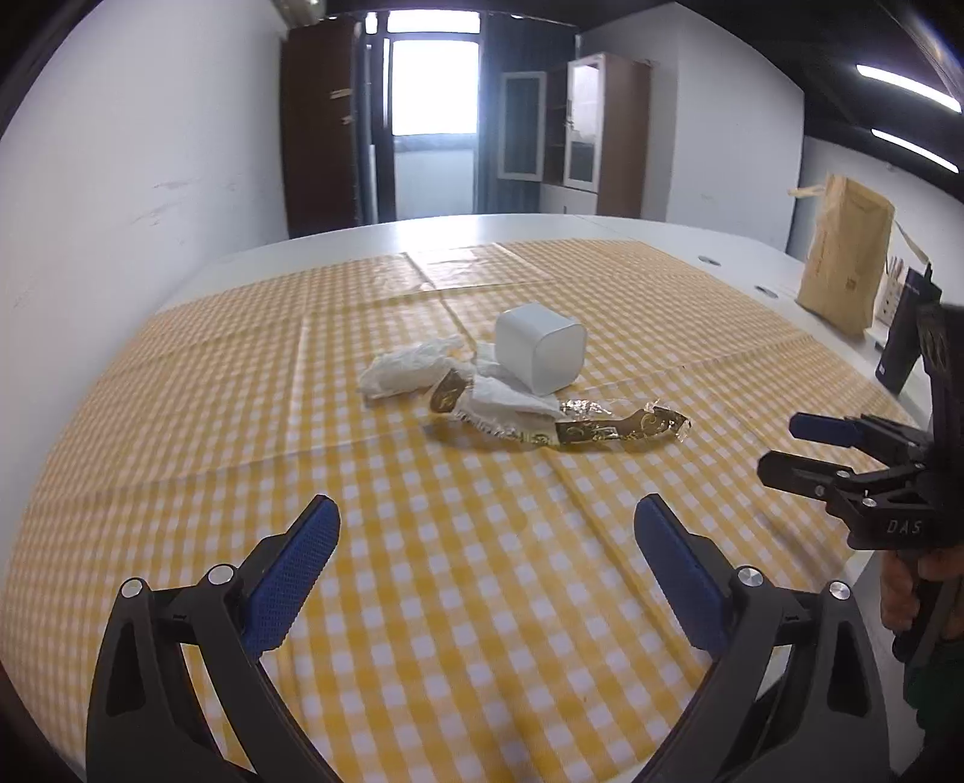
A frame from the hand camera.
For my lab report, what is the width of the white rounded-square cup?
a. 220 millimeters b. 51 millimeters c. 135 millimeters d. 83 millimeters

d.

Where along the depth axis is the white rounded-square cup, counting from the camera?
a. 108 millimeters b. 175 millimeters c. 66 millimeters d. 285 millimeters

d.

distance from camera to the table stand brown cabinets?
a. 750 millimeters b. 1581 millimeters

b.

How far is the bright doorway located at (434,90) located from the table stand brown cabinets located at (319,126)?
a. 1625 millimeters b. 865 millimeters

a.

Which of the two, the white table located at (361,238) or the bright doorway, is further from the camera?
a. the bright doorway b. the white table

a.

